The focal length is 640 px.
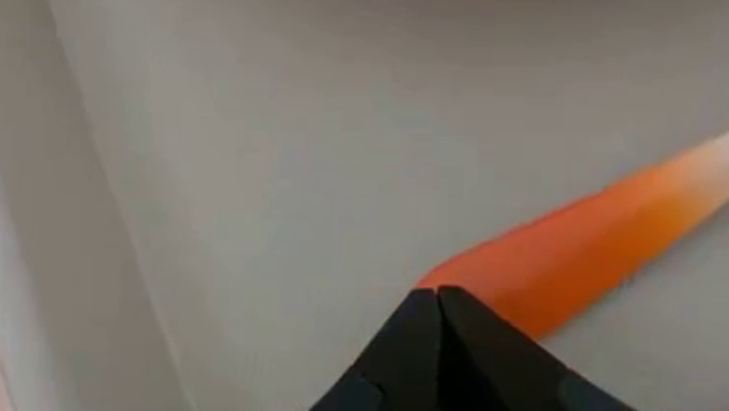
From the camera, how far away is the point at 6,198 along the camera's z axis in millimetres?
121

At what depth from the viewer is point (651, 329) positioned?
96 mm

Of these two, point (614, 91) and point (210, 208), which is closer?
point (614, 91)

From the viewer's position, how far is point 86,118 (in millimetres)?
133

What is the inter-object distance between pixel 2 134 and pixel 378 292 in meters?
0.08

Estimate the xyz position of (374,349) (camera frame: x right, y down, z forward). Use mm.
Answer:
(1, 18, 81)

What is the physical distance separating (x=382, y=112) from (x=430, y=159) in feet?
0.04

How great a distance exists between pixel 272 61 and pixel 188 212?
1.32 inches

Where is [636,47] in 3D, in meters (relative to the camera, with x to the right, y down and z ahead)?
(0.044, -0.025, 0.101)

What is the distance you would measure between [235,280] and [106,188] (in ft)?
0.12

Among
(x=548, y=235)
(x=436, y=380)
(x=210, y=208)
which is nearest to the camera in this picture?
(x=436, y=380)

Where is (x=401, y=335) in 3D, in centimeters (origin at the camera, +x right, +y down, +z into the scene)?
(0.5, 1.7, 8.5)

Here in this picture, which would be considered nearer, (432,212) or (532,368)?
(532,368)

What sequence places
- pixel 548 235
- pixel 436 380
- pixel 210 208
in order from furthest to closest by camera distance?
pixel 210 208 → pixel 548 235 → pixel 436 380

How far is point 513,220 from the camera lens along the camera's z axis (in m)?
0.10

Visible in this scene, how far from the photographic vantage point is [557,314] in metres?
0.10

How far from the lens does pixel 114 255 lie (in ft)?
0.41

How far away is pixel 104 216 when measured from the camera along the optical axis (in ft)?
0.42

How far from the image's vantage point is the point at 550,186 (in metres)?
0.10

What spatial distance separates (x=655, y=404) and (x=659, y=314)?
0.01 metres

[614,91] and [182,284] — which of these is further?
[182,284]

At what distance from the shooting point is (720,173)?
3.74 inches
